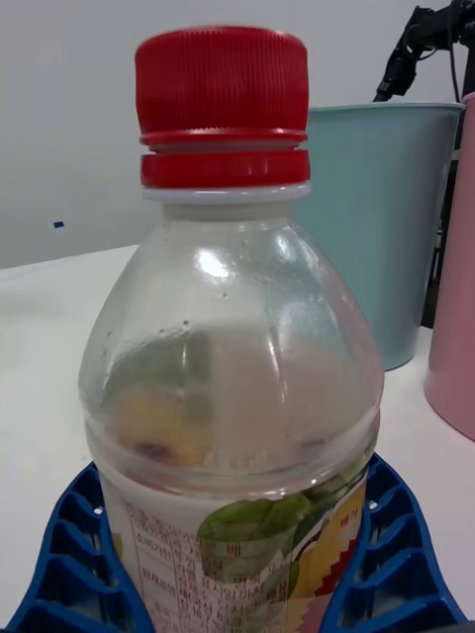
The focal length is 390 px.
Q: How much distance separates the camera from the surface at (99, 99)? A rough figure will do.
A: 1223 mm
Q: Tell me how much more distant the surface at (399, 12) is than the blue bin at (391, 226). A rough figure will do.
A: 1610 mm
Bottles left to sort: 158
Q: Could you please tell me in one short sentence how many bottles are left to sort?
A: There are 158 bottles left to sort.
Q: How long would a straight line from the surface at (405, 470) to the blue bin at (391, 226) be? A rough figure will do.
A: 179 mm
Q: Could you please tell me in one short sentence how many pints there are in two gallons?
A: There are 16 pints in two gallons.
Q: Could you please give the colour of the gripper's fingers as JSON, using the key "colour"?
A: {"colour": "blue"}
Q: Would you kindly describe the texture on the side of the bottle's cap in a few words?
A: Fine vertical ridges
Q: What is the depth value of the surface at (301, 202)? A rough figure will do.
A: 317 mm
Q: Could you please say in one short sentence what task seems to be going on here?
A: The gripper seems to be picking up or holding a plastic drink bottle near some bins.
